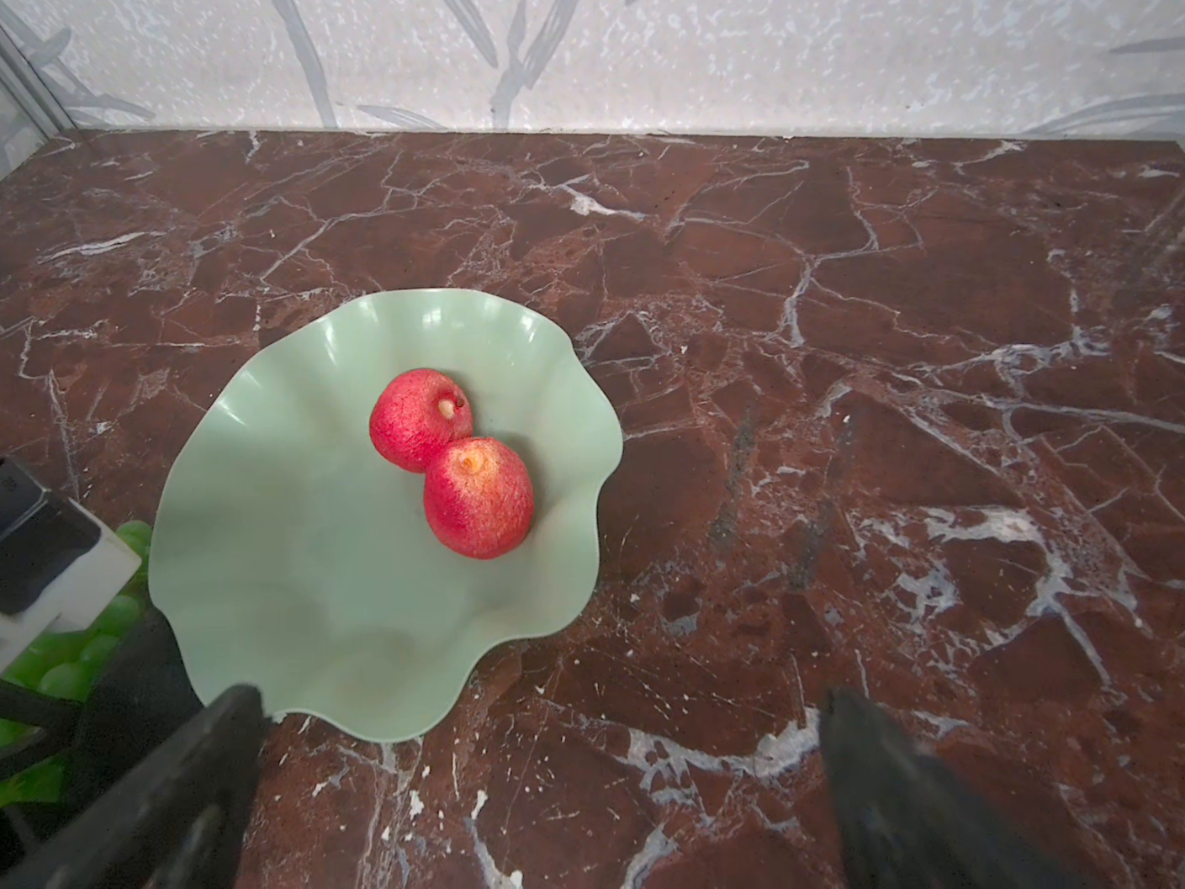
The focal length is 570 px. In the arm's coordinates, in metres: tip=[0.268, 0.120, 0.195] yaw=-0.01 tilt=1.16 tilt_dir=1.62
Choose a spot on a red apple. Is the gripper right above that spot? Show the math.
Red apple: pixel (422, 417)
Going straight down, the gripper lands at: (596, 817)
Error right in the picture ≈ -0.077 m
Error up in the picture ≈ 0.161 m
Picture right, in the arm's axes = (cos(yaw), sin(yaw)) = (cos(-0.01), sin(-0.01)) = (1.000, -0.010)
Picture up, in the arm's axes = (-sin(yaw), cos(yaw)) = (0.010, 1.000)
Move = error right · picture right + error up · picture up = -0.077 · (1.000, -0.010) + 0.161 · (0.010, 1.000) = (-0.075, 0.162) m
Goal = tip + move = (0.268, 0.120) + (-0.075, 0.162) = (0.193, 0.282) m
Distance to move = √((-0.075)² + 0.162²) = 0.179 m
Lined up (within 0.02 m)? 0.179 ≥ 0.02, so no
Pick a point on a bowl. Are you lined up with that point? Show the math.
Bowl: pixel (310, 589)
Going straight down, the gripper lands at: (596, 817)
Error right in the picture ≈ -0.144 m
Error up in the picture ≈ 0.096 m
Picture right, in the arm's axes = (cos(yaw), sin(yaw)) = (cos(-0.01), sin(-0.01)) = (1.000, -0.010)
Picture up, in the arm's axes = (-sin(yaw), cos(yaw)) = (0.010, 1.000)
Move = error right · picture right + error up · picture up = -0.144 · (1.000, -0.010) + 0.096 · (0.010, 1.000) = (-0.143, 0.097) m
Goal = tip + move = (0.268, 0.120) + (-0.143, 0.097) = (0.125, 0.217) m
Distance to move = √((-0.143)² + 0.097²) = 0.173 m
Lined up (within 0.02 m)? 0.173 ≥ 0.02, so no
